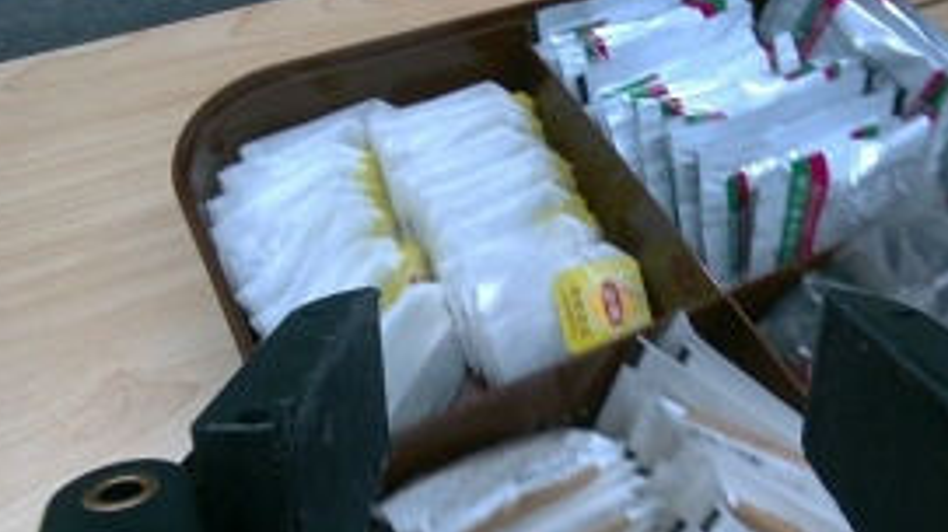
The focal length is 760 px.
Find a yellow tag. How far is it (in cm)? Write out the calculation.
Pixel: (599, 288)
Edge pixels: (560, 315), (641, 290)
Span in the image = sqrt((641 - 560)^2 + (315 - 290)^2) = 85 px
Real span: about 2.8 cm
Distance from the camera = focal length * real span / span in the image = 760 * 2.8 / 85 = 25.0 cm
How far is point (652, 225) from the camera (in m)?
0.24
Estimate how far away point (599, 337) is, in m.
0.24
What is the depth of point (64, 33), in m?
1.30
